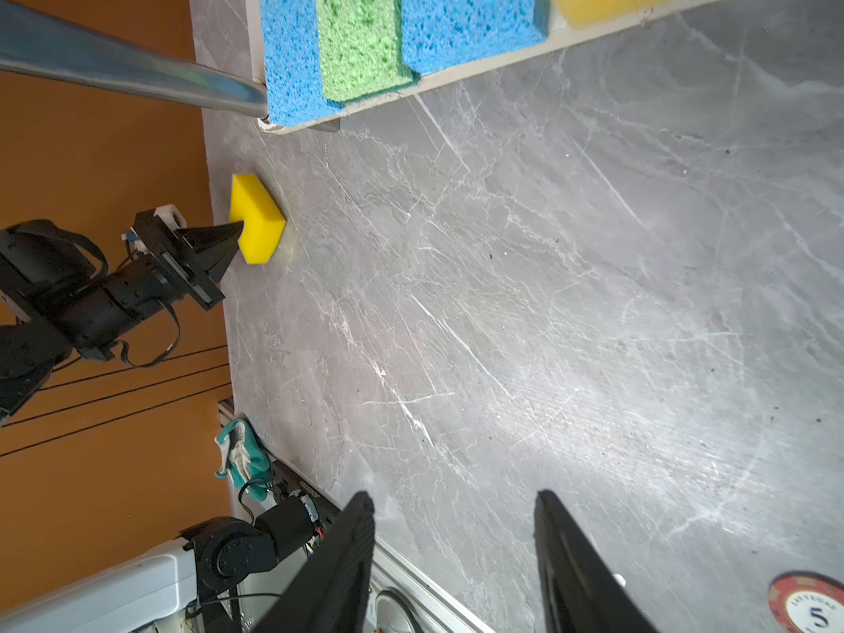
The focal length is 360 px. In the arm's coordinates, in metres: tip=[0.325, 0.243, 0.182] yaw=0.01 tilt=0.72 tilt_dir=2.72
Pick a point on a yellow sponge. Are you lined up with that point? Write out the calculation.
Yellow sponge: pixel (252, 205)
Going straight down, the gripper lands at: (614, 351)
Gap right in the image ≈ -0.411 m
Gap up in the image ≈ 0.102 m
Image right, in the arm's axes = (cos(yaw), sin(yaw)) = (cos(0.01), sin(0.01)) = (1.000, 0.010)
Image up, in the arm's axes = (-sin(yaw), cos(yaw)) = (-0.010, 1.000)
Move = gap right × image right + gap up × image up = -0.411 × (1.000, 0.010) + 0.102 × (-0.010, 1.000) = (-0.412, 0.098) m
New position = tip + move = (0.325, 0.243) + (-0.412, 0.098) = (-0.087, 0.341) m
Distance to move = √((-0.412)² + 0.098²) = 0.423 m
Lined up (within 0.02 m)? 0.423 ≥ 0.02, so no
